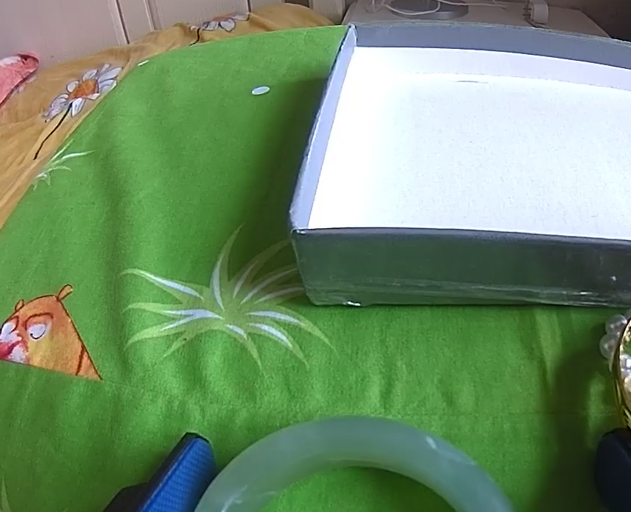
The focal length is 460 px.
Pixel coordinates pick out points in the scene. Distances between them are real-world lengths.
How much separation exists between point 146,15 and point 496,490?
113.8 cm

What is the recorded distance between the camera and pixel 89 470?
0.116 metres

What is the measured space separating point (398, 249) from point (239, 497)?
73 millimetres

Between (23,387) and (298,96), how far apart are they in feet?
0.642

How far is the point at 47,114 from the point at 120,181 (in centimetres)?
77.4

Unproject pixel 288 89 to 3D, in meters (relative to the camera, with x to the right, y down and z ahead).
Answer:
(-0.018, -0.096, 0.253)

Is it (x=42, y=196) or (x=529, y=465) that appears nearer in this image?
(x=529, y=465)

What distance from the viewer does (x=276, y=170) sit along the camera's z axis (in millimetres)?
198

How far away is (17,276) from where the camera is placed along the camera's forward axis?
7.26 inches

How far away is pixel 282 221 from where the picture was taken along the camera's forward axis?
0.174m

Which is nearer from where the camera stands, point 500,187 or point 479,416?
point 479,416

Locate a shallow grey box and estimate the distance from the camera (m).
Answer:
[600, 269], 0.110 m

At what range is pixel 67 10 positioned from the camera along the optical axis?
2.976 feet

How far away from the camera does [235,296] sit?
0.498ft

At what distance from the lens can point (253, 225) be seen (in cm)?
17.5

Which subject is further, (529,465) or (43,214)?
(43,214)

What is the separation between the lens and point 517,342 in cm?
12.2

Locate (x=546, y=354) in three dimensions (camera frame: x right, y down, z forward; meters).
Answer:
(0.066, 0.028, 0.117)
